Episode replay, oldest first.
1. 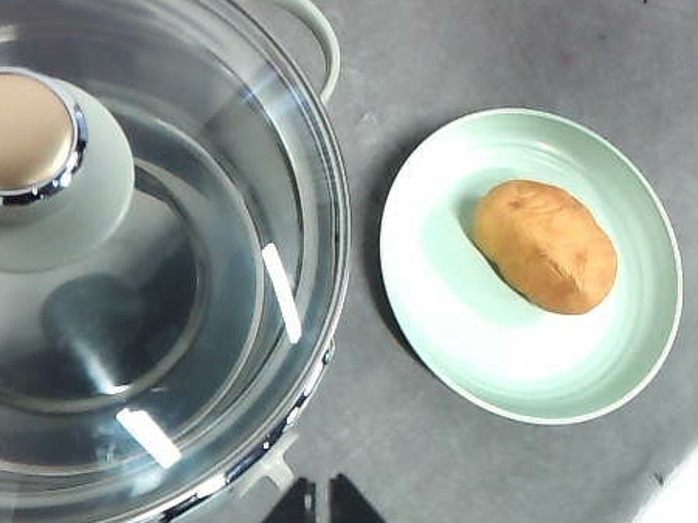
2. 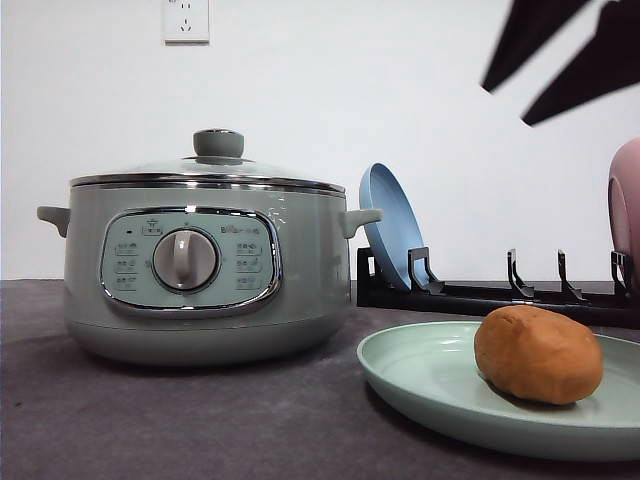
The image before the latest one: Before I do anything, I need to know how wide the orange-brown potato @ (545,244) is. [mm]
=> 66 millimeters
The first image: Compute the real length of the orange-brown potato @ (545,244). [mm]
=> 95 millimeters
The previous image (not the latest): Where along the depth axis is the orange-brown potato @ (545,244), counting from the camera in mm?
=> 420 millimeters
